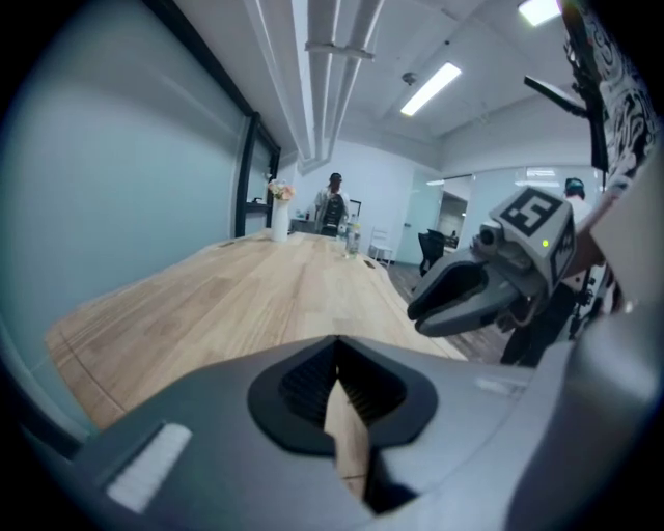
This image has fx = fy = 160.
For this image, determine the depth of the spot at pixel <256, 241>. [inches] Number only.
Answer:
32.0
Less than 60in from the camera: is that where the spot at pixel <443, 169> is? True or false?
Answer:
false
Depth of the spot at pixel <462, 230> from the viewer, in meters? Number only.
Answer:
2.549
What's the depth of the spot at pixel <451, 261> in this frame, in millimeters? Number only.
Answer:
166
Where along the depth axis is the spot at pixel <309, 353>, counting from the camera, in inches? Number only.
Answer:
3.2
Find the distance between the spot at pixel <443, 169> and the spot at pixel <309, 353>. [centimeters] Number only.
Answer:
468.2
